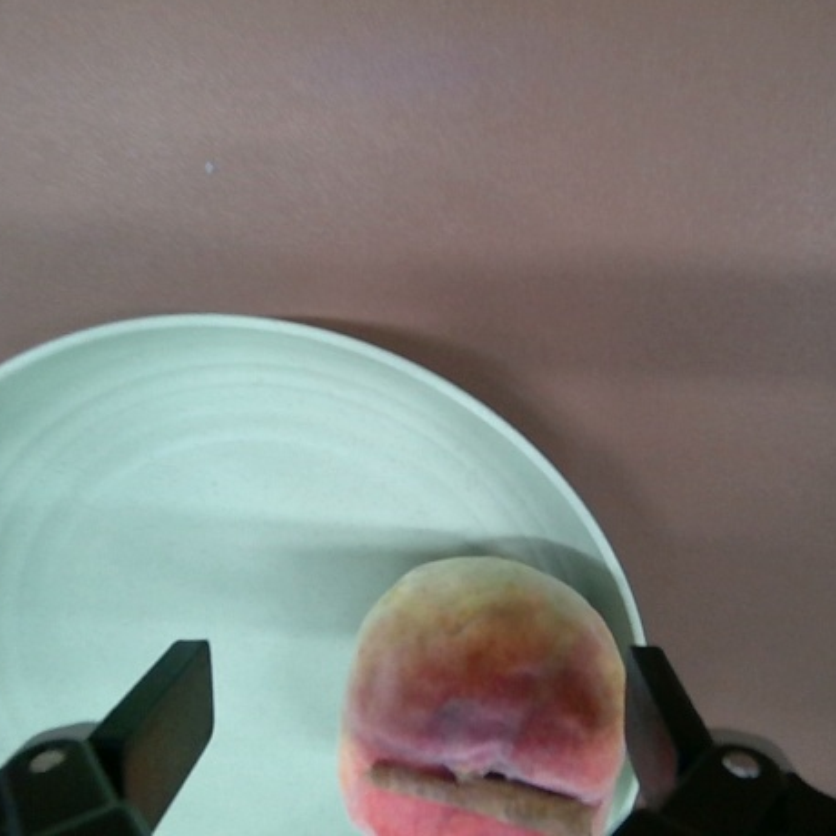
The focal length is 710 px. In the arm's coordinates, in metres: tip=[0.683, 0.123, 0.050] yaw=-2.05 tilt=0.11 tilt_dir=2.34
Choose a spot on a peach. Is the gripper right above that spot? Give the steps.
Peach: pixel (486, 709)
Spot straight below the gripper: (425, 658)
Gap right in the image ≈ 0.014 m
Gap up in the image ≈ -0.003 m
Image right, in the arm's axes = (cos(yaw), sin(yaw)) = (cos(-2.05), sin(-2.05)) = (-0.461, -0.887)
Image up, in the arm's axes = (-sin(yaw), cos(yaw)) = (0.887, -0.461)
Move = gap right * image right + gap up * image up = 0.014 * (-0.461, -0.887) + (-0.003) * (0.887, -0.461) = (-0.009, -0.011) m
New position = tip + move = (0.683, 0.123) + (-0.009, -0.011) = (0.674, 0.112) m
Length of the move = sqrt((-0.009)^2 + (-0.011)^2) = 0.014 m
Lined up (within 0.02 m)? 0.014 < 0.02, so yes
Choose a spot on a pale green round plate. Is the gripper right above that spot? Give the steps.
Pale green round plate: pixel (222, 480)
Spot straight below the gripper: (425, 658)
Gap right in the image ≈ -0.063 m
Gap up in the image ≈ 0.027 m
Image right, in the arm's axes = (cos(yaw), sin(yaw)) = (cos(-2.05), sin(-2.05)) = (-0.461, -0.887)
Image up, in the arm's axes = (-sin(yaw), cos(yaw)) = (0.887, -0.461)
Move = gap right * image right + gap up * image up = -0.063 * (-0.461, -0.887) + 0.027 * (0.887, -0.461) = (0.053, 0.043) m
New position = tip + move = (0.683, 0.123) + (0.053, 0.043) = (0.736, 0.166) m
Length of the move = sqrt(0.053^2 + 0.043^2) = 0.068 m
Lined up (within 0.02 m)? 0.068 >= 0.02, so no
